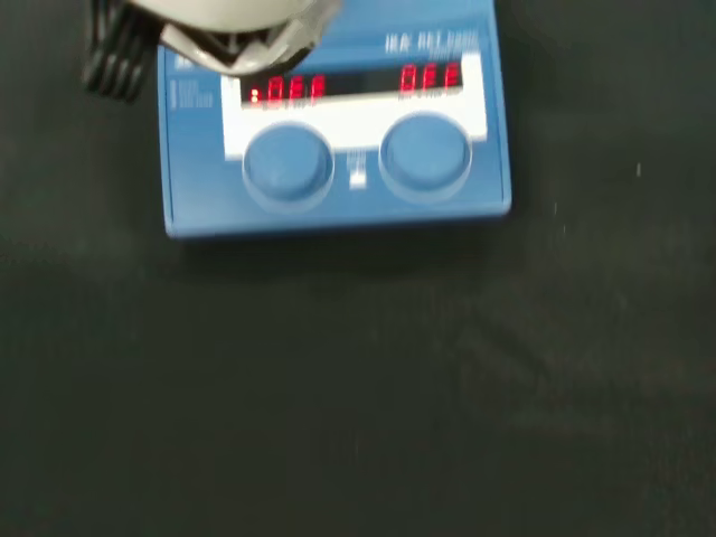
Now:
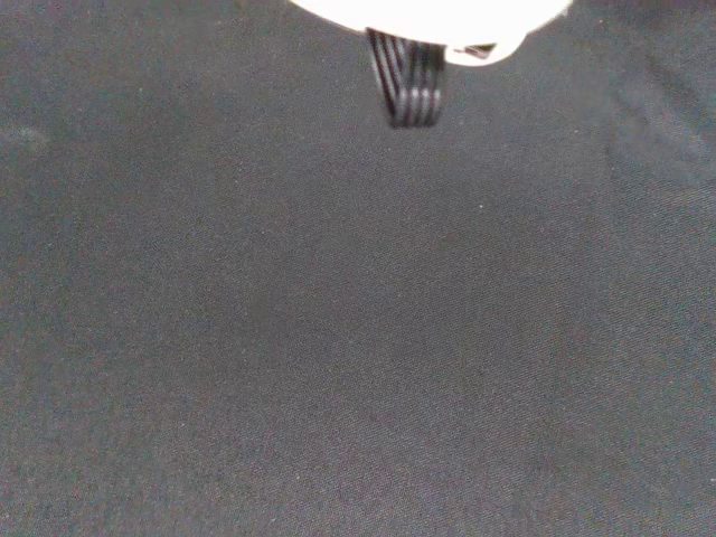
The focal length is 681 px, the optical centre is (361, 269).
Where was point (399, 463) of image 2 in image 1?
out of view
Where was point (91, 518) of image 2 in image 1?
out of view
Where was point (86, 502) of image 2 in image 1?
out of view
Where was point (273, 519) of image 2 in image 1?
out of view
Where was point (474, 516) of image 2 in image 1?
out of view
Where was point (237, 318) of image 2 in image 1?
out of view
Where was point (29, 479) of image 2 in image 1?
out of view
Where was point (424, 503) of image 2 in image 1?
out of view
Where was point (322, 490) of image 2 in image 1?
out of view
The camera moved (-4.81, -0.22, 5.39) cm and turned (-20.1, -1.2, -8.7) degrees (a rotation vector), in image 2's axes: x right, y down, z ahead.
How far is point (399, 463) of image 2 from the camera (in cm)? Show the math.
Match in image 1: out of view, so can't triangulate
Depth by eye ≈ 24.2 cm
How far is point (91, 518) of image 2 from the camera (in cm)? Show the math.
Match in image 1: out of view, so can't triangulate
Depth by eye ≈ 23.7 cm
